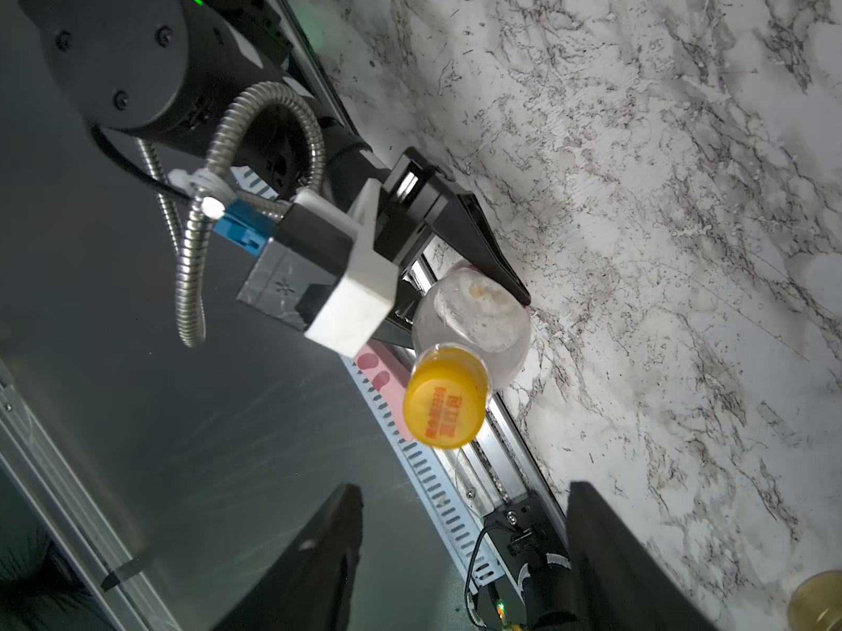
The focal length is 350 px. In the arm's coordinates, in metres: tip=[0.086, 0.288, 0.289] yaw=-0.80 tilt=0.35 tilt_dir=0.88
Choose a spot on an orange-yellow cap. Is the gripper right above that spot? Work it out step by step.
Orange-yellow cap: at (449, 382)
Going straight down, the gripper lands at: (482, 326)
Offset right in the image ≈ -0.009 m
Offset up in the image ≈ 0.025 m, ignoring height (the point only appears below the landing spot because of the viewpoint)
Image right, in the arm's axes = (cos(yaw), sin(yaw)) = (cos(-0.80), sin(-0.80)) = (0.697, -0.717)
Image up, in the arm's axes = (-sin(yaw), cos(yaw)) = (0.717, 0.697)
Move = offset right × image right + offset up × image up = -0.009 × (0.697, -0.717) + 0.025 × (0.717, 0.697) = (0.012, 0.024) m
Goal = tip + move = (0.086, 0.288) + (0.012, 0.024) = (0.098, 0.312) m
Length of the move = √(0.012² + 0.024²) = 0.027 m
Lined up (within 0.02 m)? 0.027 ≥ 0.02, so no
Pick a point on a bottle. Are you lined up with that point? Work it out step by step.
Bottle: at (470, 323)
Going straight down, the gripper lands at: (482, 326)
Offset right in the image ≈ -0.005 m
Offset up in the image ≈ 0.034 m
Image right, in the arm's axes = (cos(yaw), sin(yaw)) = (cos(-0.80), sin(-0.80)) = (0.697, -0.717)
Image up, in the arm's axes = (-sin(yaw), cos(yaw)) = (0.717, 0.697)
Move = offset right × image right + offset up × image up = -0.005 × (0.697, -0.717) + 0.034 × (0.717, 0.697) = (0.021, 0.027) m
Goal = tip + move = (0.086, 0.288) + (0.021, 0.027) = (0.107, 0.315) m
Length of the move = √(0.021² + 0.027²) = 0.034 m
Lined up (within 0.02 m)? 0.034 ≥ 0.02, so no
